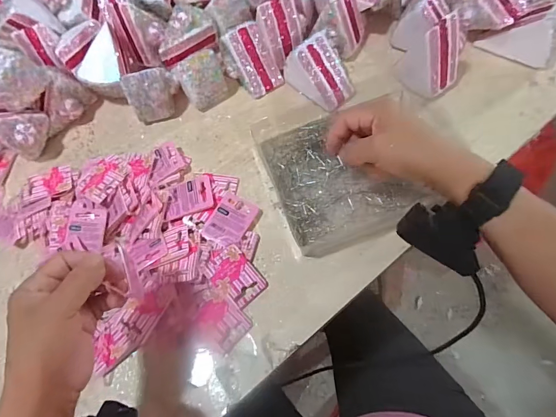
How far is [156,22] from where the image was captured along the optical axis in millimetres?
513

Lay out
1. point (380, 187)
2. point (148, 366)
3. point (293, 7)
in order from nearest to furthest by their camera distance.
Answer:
point (148, 366) < point (380, 187) < point (293, 7)

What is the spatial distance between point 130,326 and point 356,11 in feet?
1.586

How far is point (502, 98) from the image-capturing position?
1.567 ft

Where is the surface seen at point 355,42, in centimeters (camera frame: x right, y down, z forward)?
(10.9, -23.2, 51.0)

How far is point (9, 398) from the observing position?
0.238 metres

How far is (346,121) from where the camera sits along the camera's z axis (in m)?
0.361

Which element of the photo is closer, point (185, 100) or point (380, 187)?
point (380, 187)

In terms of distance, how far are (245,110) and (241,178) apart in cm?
10.7

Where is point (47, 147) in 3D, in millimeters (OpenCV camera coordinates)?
(-338, -90, 517)

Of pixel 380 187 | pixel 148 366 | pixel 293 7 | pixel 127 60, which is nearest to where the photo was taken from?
pixel 148 366

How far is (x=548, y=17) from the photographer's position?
437 millimetres

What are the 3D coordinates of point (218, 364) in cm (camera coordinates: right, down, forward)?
(-6.2, 16.2, 37.1)

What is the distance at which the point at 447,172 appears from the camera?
0.306 m

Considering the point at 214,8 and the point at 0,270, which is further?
the point at 214,8

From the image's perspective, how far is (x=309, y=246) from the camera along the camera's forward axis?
41.3 centimetres

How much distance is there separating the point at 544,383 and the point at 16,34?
1.433 meters

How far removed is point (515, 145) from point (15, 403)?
20.92 inches

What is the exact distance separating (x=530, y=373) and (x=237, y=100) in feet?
3.756

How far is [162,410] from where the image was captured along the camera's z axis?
360mm

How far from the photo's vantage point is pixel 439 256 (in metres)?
0.330

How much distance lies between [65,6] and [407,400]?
0.806 m
